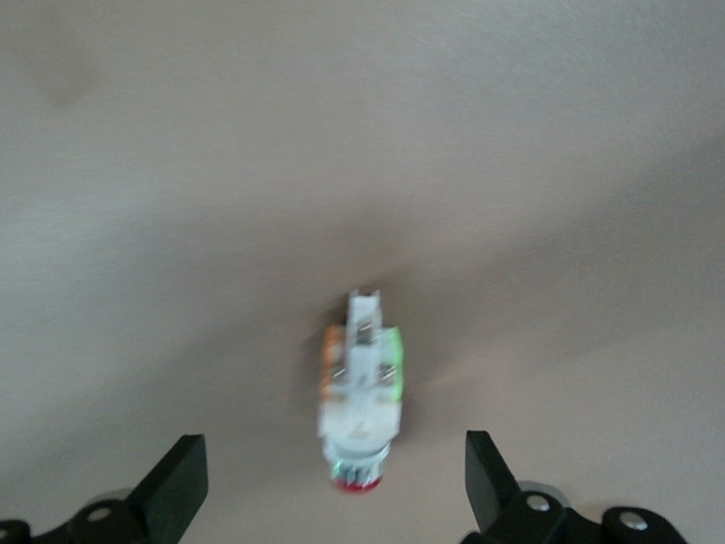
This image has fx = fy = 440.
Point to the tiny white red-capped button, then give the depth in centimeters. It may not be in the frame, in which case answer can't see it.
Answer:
<359, 398>, 17.0cm
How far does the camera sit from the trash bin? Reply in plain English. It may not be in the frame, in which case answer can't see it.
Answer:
can't see it
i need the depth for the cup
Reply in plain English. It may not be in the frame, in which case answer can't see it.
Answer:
can't see it
